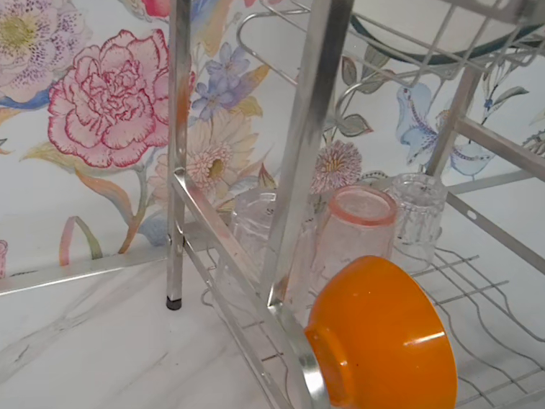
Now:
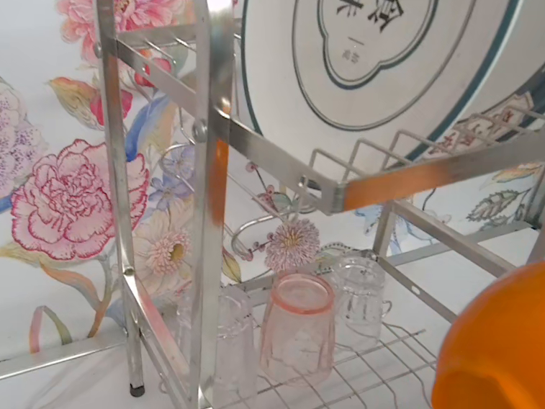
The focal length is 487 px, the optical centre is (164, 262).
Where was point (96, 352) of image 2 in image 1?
[128, 267]
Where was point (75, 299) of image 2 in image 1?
[109, 212]
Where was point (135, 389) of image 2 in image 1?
[173, 303]
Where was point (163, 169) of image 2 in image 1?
[209, 73]
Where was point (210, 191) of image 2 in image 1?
[331, 32]
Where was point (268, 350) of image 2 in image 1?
[320, 264]
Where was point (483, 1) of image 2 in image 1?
out of view
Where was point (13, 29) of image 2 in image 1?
out of view
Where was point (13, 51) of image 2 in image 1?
out of view
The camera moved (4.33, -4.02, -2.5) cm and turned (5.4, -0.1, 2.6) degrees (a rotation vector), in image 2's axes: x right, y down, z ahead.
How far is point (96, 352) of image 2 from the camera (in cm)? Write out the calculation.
Match in image 1: (128, 267)
Lens distortion: small, but non-square pixels can throw off triangulation
Depth by eye ≈ 59.1 cm
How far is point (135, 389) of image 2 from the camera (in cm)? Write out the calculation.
Match in image 1: (173, 303)
Lens distortion: small, but non-square pixels can throw off triangulation
Depth by eye ≈ 51.7 cm
